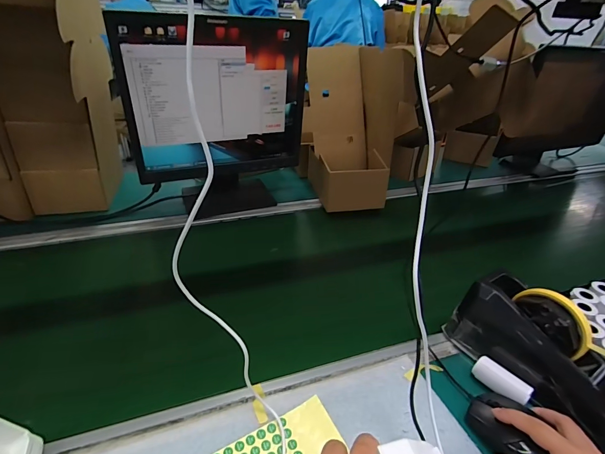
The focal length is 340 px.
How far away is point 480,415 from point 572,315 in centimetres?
15.2

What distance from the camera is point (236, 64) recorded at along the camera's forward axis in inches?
26.34

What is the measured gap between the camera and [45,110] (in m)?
0.622

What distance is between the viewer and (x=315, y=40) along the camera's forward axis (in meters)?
1.708

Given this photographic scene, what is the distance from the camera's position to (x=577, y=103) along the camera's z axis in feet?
3.371

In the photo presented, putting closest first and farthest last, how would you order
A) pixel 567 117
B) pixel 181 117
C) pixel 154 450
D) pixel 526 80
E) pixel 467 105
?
pixel 154 450, pixel 181 117, pixel 526 80, pixel 467 105, pixel 567 117

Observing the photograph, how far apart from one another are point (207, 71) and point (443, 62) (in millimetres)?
603

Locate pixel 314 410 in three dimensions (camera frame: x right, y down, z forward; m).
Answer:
(0.013, 0.202, 0.376)

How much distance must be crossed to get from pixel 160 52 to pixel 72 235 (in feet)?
1.286

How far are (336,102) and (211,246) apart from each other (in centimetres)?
47.2

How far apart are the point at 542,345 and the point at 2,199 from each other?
0.905 m

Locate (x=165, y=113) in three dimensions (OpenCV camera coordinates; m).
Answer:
(-0.269, -0.222, 0.670)

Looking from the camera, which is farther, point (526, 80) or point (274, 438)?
point (526, 80)

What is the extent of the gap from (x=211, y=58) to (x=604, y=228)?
4.746ft

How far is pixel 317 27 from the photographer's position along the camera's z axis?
1.675m

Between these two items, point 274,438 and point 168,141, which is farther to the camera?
point 168,141

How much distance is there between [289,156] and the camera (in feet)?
2.707

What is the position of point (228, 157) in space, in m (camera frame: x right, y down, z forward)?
(-0.168, -0.158, 0.775)

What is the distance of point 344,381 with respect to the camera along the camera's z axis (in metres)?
0.420

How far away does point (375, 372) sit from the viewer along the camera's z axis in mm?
433

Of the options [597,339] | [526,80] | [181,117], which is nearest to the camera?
[597,339]

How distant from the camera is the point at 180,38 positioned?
0.602 m

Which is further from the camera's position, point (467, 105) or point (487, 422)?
point (467, 105)
